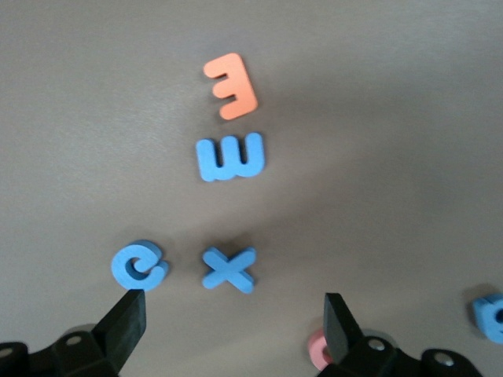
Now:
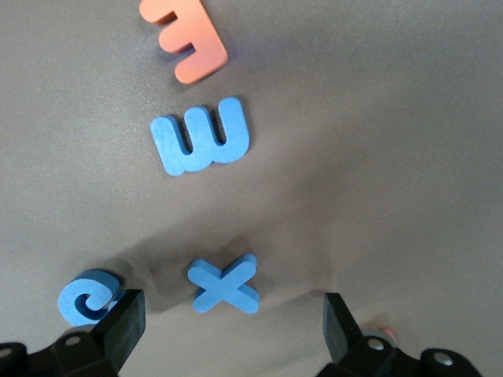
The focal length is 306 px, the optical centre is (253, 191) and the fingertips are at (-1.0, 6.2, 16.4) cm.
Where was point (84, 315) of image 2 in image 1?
[131, 275]
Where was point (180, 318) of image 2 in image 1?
[192, 291]
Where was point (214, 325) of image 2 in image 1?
[216, 299]
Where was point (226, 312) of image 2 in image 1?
[227, 290]
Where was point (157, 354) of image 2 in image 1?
[169, 320]
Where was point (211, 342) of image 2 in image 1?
[212, 315]
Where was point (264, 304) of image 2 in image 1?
[257, 286]
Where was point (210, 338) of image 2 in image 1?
[211, 311]
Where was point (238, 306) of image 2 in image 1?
[237, 286]
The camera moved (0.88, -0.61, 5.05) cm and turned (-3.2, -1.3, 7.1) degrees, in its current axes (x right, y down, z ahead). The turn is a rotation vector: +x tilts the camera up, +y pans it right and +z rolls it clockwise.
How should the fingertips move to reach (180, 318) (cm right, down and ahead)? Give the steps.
Match in image 1: (192, 291)
Lens distortion: small
Without the rotation = (192, 291) rotated by (3.2, 1.3, -7.1) degrees = (212, 278)
Disparity in y = 278 - 318 = -40 px
Pixels from centre = 278 - 191 = 87 px
Depth = (focal length * move down - pixels from centre * move ahead) / disparity = (306 * (-0.61) - 87 * 5.05) / (-40) = (-186.66 - 439.35) / (-40) = -626.01 / (-40) = 15.7 cm
Right of the camera = (x - centre x) * depth / focal length = (180 - 253) * 15.7 / 306 = -3.7 cm
Down from the camera = (y - centre y) * depth / focal length = (318 - 191) * 15.7 / 306 = 6.5 cm
Offset = (right, down, depth) - fingertips = (-3.7, 6.5, 15.7) - (-1.0, 6.2, 16.4) = (-2.7, 0.3, -0.7) cm
Between the fingers? maybe
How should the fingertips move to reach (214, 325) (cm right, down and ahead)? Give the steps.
Match in image 1: (216, 299)
Lens distortion: small
Without the rotation = (216, 299) rotated by (3.2, 1.3, -7.1) degrees = (236, 283)
Disparity in y = 283 - 325 = -42 px
Pixels from centre = 283 - 191 = 92 px
Depth = (focal length * move down - pixels from centre * move ahead) / disparity = (306 * (-0.61) - 92 * 5.05) / (-42) = (-186.66 - 464.6) / (-42) = -651.26 / (-42) = 15.5 cm
Right of the camera = (x - centre x) * depth / focal length = (214 - 253) * 15.5 / 306 = -2.0 cm
Down from the camera = (y - centre y) * depth / focal length = (325 - 191) * 15.5 / 306 = 6.8 cm
Offset = (right, down, depth) - fingertips = (-2.0, 6.8, 15.5) - (-1.0, 6.2, 16.4) = (-1.0, 0.6, -0.9) cm
Between the fingers? yes
